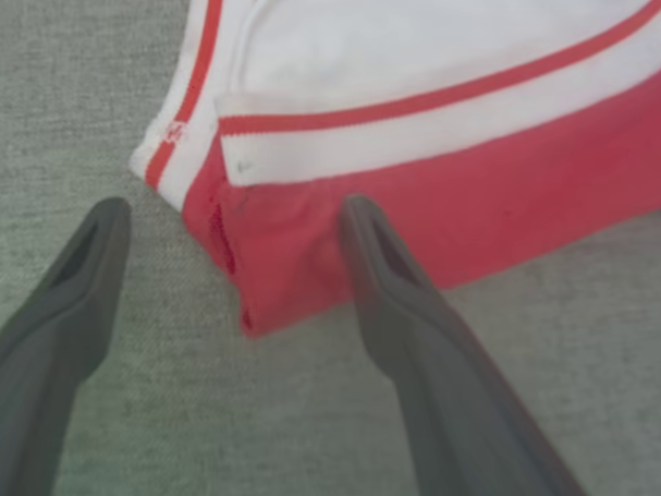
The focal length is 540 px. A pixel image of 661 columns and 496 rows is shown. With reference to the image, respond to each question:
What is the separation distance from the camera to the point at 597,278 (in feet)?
0.439

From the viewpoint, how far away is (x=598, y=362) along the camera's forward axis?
132 mm

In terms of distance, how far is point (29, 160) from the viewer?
115mm

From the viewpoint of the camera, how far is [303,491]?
4.66 inches

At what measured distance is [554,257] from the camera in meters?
0.133

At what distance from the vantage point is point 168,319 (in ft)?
0.381

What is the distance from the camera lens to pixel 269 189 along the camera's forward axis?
4.37 inches

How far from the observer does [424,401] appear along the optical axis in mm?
75

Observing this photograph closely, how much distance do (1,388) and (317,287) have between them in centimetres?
6.6

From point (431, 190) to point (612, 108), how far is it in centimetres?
4.9

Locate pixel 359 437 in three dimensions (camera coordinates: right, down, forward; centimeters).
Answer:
(0.6, 4.0, 12.1)

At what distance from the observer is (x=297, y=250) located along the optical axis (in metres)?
0.113

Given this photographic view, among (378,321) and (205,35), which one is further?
(205,35)

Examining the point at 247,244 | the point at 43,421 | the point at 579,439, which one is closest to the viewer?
the point at 43,421

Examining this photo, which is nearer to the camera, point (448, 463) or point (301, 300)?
point (448, 463)

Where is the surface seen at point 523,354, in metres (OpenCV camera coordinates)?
(0.042, 0.023, 0.129)

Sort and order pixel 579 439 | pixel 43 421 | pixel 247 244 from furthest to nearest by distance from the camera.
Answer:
pixel 579 439
pixel 247 244
pixel 43 421

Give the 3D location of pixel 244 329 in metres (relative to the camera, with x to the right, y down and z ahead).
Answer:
(-0.019, 0.017, 0.117)

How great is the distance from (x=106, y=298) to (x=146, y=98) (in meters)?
0.058

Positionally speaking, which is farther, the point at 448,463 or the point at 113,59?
the point at 113,59

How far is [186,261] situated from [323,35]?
6.2 centimetres

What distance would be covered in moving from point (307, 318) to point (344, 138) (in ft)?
0.134

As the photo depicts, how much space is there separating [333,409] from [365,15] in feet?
0.297
